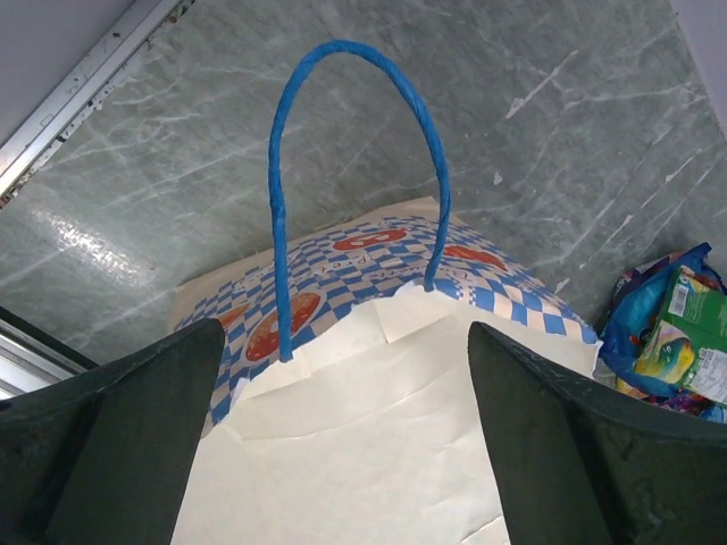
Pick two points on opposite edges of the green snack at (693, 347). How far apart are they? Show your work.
Actual size ≈ 12.3 cm
Edges: (679, 386), (714, 291)
Apparent size = √((714 - 679)² + (386 - 291)²) = 101 px
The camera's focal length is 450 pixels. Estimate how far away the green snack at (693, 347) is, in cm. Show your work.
Distance = focal length · actual size / apparent size = 450 · 12.3 / 101 = 54.8 cm
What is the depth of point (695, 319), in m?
0.53
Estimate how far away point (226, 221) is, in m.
0.43
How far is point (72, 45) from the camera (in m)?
0.35
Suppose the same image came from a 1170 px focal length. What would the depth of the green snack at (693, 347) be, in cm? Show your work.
Distance = focal length · actual size / apparent size = 1170 · 12.3 / 101 = 142.5 cm
